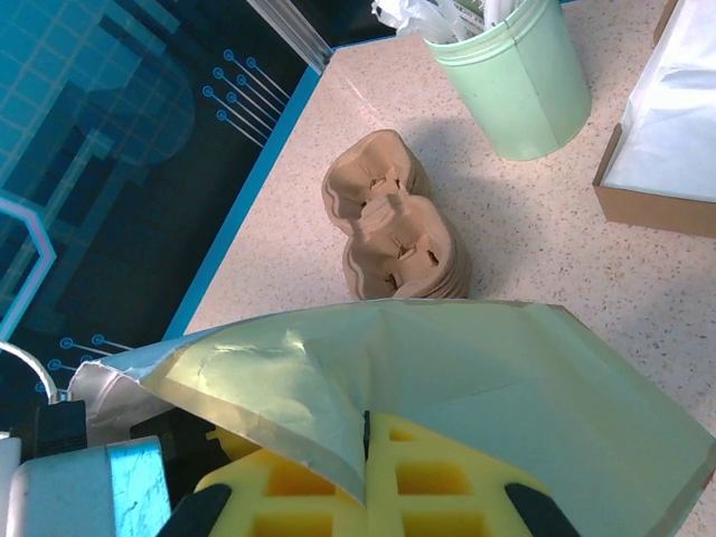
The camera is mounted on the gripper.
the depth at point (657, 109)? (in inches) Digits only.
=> 13.3
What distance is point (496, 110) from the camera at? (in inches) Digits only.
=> 15.6
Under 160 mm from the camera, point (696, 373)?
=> Nope
